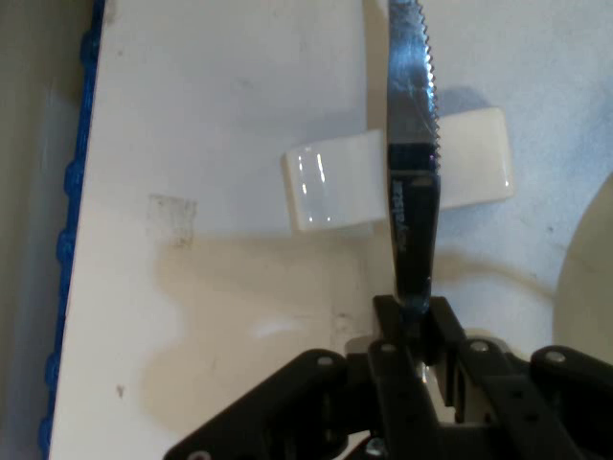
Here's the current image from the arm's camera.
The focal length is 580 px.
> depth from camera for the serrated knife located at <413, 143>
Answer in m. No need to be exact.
0.15m.
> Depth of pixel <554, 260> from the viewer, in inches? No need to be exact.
8in.
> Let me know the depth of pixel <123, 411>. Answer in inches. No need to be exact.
9in.
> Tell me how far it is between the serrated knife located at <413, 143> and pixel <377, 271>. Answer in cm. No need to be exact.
7cm.
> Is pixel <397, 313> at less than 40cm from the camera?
Yes.
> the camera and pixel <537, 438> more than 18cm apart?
No.
